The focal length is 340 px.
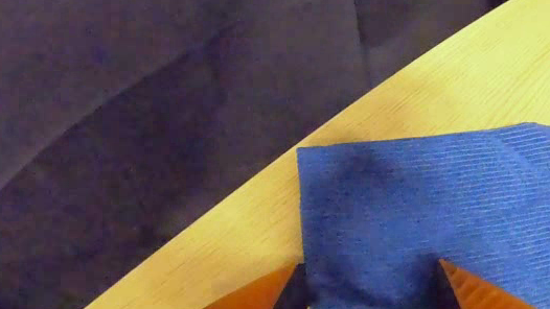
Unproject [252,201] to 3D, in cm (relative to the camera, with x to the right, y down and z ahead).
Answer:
(-1.6, 3.6, 22.3)

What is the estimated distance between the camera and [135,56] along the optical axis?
18.11 inches

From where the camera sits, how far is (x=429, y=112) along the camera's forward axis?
0.213 m

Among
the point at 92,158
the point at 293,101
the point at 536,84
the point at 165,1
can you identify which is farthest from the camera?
the point at 293,101

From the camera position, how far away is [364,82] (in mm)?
675

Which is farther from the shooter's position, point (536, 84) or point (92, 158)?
point (92, 158)

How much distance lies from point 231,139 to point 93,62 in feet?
1.038

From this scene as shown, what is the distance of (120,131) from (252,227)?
0.412 metres

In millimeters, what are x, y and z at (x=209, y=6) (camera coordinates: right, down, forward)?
(-112, -247, 457)

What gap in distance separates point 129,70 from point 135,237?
422 mm

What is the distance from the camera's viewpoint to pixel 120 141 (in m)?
0.539

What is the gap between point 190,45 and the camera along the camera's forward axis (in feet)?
1.601

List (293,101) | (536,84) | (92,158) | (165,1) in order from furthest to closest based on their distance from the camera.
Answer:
(293,101), (92,158), (165,1), (536,84)

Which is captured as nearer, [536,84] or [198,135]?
[536,84]

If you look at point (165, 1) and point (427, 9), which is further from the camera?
point (427, 9)

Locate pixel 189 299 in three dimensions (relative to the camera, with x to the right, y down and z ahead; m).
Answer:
(-0.062, 0.104, 0.196)

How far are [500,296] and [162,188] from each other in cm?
63.6

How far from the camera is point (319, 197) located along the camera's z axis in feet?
0.663

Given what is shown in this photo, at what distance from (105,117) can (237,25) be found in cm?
26.9

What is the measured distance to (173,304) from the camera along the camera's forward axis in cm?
19.7

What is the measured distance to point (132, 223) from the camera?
66.5 centimetres

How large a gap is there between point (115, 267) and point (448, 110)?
81.8 centimetres

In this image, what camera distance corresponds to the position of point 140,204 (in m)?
0.644
